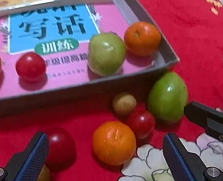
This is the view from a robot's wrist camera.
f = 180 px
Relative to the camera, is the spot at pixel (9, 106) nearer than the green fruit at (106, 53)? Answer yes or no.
Yes.
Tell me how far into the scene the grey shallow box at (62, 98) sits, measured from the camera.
6.3 in.
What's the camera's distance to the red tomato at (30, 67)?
6.1 in.
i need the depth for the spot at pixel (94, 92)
6.6 in.
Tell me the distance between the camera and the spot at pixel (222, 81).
9.1 in.
